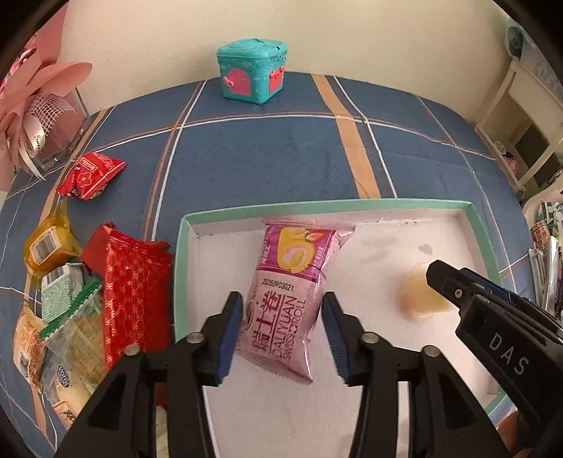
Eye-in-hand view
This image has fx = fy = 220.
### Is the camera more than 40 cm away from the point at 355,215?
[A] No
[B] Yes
[A] No

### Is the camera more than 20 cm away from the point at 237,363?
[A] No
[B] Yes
[A] No

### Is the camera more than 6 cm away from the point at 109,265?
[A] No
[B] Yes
[B] Yes

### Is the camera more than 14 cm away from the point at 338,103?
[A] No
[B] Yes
[B] Yes

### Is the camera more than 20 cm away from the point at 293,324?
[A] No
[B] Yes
[A] No

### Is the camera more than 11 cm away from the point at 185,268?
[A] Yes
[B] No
[A] Yes

